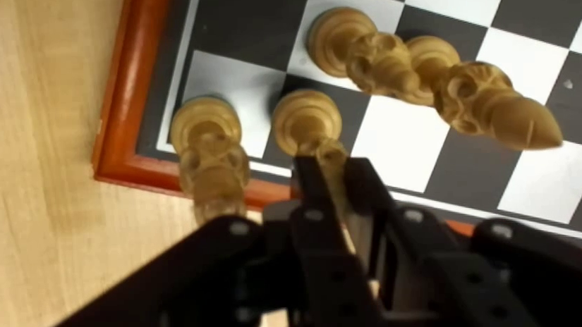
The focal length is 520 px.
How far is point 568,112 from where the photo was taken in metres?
0.249

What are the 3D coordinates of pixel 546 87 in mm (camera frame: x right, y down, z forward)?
(113, -35, 242)

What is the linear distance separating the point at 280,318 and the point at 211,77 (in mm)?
146

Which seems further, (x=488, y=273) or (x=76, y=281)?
(x=76, y=281)

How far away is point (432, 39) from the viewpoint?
0.215m

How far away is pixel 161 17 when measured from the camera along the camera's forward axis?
0.205 metres

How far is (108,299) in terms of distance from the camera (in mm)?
93

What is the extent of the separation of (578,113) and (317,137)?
0.132 metres

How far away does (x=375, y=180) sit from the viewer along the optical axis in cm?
15.3

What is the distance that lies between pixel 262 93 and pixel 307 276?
5.22 inches

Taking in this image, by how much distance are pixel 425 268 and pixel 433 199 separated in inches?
6.02

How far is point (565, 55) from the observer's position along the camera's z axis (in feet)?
0.779

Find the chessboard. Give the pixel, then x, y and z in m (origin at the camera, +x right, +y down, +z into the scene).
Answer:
(410, 158), at (0.054, -0.003, 0.243)

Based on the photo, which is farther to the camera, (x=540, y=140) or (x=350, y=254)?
(x=540, y=140)

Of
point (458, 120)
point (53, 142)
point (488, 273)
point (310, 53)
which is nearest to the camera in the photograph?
point (488, 273)

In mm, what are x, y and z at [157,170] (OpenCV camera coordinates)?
(-61, 3, 231)

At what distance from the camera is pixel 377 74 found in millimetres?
167

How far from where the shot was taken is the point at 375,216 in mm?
140
